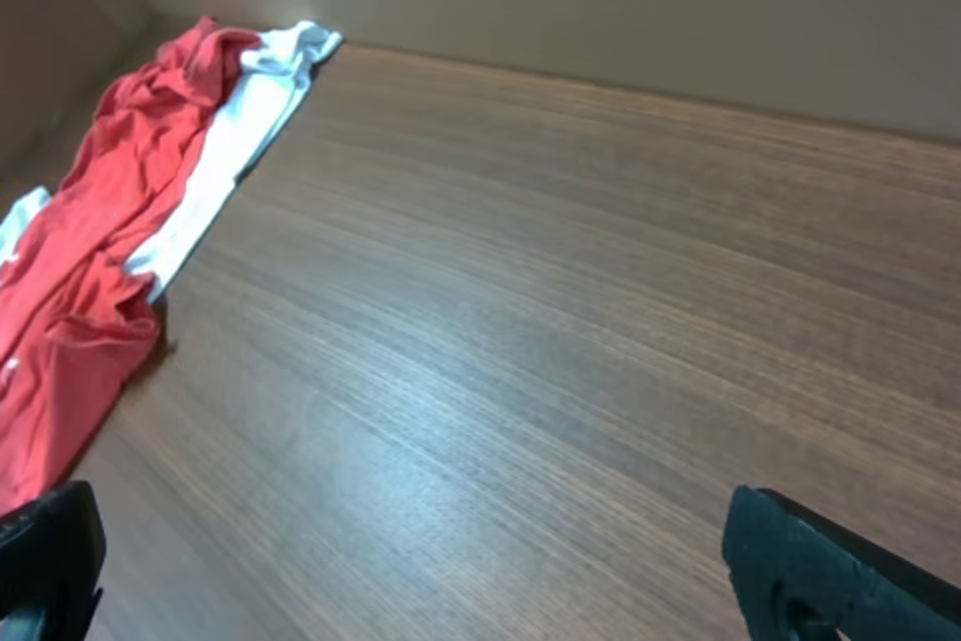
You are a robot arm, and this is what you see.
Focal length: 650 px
- Do I correct left or right to get aligned with the red cloth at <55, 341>?
- Left
- Teleop check — nudging the hand 0.14 m forward, would it still be short of the red cloth? Reply YES or NO.
- YES
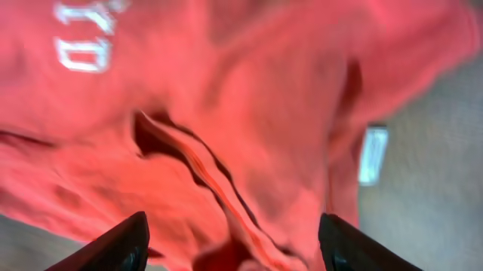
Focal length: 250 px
- Do I correct left or right to get aligned with the small white label at <376, 138>?
- Right
- Teleop check — nudging the hand 0.02 m forward, would it still be short of the small white label at <376, 138>? Reply YES or NO.
- YES
